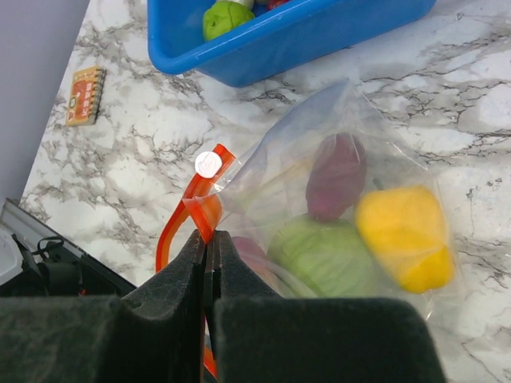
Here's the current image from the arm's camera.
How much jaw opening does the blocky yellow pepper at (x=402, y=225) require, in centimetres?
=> About 7.0 centimetres.
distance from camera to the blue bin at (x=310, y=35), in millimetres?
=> About 346 millimetres.
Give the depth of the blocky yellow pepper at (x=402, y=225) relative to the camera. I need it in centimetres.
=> About 28.0 centimetres.
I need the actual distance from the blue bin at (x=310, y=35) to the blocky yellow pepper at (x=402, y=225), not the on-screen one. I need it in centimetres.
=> About 20.5 centimetres.
